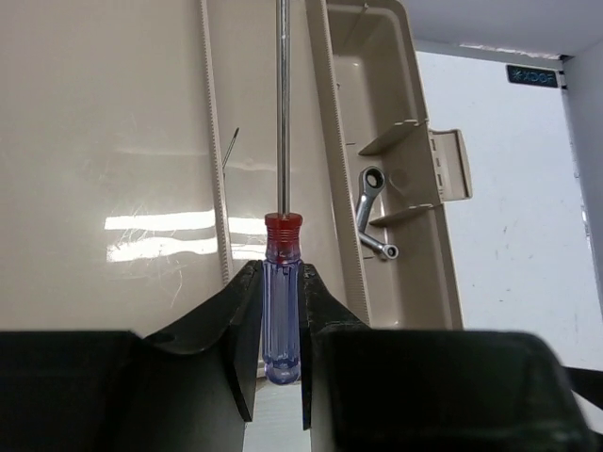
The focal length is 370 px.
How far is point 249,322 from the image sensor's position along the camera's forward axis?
0.097m

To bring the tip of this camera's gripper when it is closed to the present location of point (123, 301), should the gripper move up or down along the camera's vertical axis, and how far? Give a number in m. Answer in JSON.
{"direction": "down", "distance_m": 0.031}

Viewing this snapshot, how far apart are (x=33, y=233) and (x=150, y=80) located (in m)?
0.138

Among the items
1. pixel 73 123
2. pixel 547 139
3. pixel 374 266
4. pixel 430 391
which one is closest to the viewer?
pixel 430 391

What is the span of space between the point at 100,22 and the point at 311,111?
19.4 centimetres

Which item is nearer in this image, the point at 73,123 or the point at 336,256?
the point at 73,123

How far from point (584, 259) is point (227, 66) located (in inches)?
24.81

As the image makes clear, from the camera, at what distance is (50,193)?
0.831 feet

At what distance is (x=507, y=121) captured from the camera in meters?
0.610

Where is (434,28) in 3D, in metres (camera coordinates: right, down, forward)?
(0.222, -0.318, 0.580)

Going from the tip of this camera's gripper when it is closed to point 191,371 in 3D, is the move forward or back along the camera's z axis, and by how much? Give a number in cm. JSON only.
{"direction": "back", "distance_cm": 10.2}

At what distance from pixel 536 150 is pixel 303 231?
0.496 meters

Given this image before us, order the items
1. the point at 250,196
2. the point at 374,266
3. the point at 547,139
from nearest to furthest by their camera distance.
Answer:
the point at 250,196 → the point at 374,266 → the point at 547,139

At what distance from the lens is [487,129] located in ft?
1.952

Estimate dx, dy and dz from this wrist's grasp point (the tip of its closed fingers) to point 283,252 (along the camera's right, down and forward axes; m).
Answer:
(0.001, -0.008, -0.005)

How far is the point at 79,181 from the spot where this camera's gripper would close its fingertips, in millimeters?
190

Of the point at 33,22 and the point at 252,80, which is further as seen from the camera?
the point at 252,80

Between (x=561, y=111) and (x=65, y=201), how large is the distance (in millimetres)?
765

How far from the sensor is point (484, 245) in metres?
0.556

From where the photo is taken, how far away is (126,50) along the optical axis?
278 millimetres

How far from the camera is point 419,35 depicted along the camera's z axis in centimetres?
59.1

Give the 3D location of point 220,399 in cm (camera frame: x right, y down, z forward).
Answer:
(-1.3, 2.9, 6.4)

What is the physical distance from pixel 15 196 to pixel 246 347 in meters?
0.241

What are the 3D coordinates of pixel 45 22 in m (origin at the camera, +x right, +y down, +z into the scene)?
(-0.181, -0.151, 0.267)

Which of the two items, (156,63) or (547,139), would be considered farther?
(547,139)

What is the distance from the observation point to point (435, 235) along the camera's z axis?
1.409 feet

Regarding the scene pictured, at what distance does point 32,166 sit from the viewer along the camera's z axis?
0.253m
